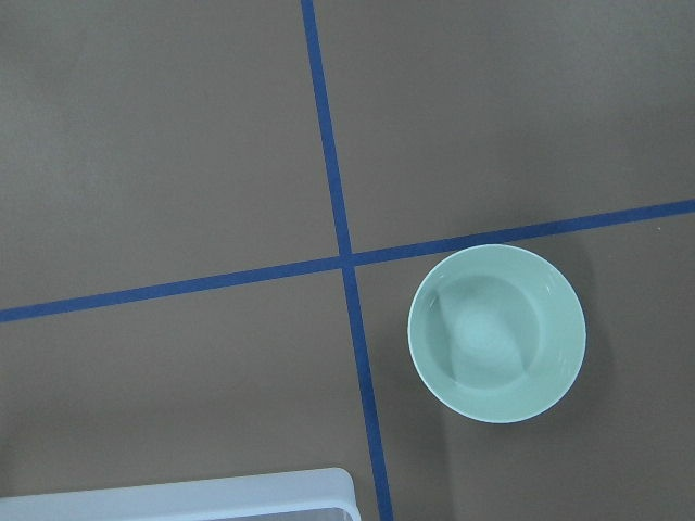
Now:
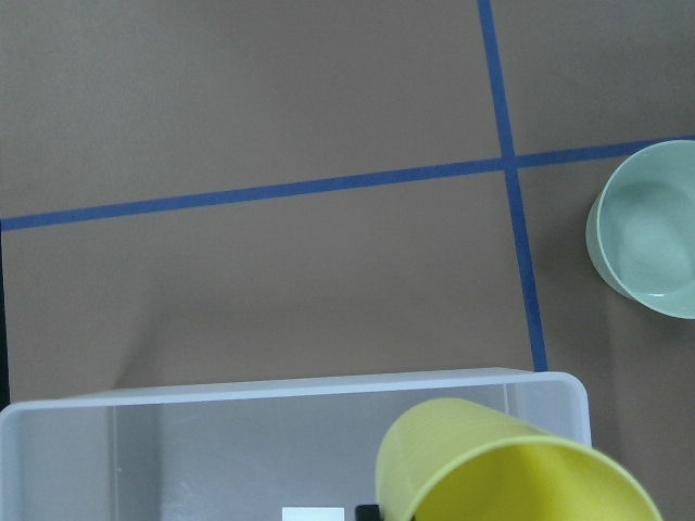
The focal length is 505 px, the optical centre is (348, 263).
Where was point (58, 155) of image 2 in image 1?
out of view
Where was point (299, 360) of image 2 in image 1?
[145, 463]
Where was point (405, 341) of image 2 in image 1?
[247, 441]
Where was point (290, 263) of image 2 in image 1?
[137, 366]
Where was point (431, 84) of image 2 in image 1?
[271, 187]
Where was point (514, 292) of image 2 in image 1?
[352, 389]
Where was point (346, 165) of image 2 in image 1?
[191, 269]
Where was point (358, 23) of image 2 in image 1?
[203, 131]
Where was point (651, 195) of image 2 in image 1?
[481, 290]
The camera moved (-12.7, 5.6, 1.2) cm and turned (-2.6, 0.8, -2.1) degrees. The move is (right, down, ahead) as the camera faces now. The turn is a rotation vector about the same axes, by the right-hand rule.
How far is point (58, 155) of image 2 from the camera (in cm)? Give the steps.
Match in image 1: out of view, so can't triangulate
Depth ~ 39.1 cm
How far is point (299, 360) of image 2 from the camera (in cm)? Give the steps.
Match in image 1: (145, 463)
Lens distortion: small
Corrected for the turn = (145, 463) rotated by (2.6, -0.8, 2.1) degrees = (133, 430)
Shift in x = 133 - 299 = -166 px
Pixels from centre = 133 - 348 = -215 px
Depth = (focal length * move right - pixels from centre * move ahead) / shift = (505 * (-12.7) - (-215) * 1.2) / (-166) = (-6413.5 - (-258)) / (-166) = -6155.5 / (-166) = 37.1 cm
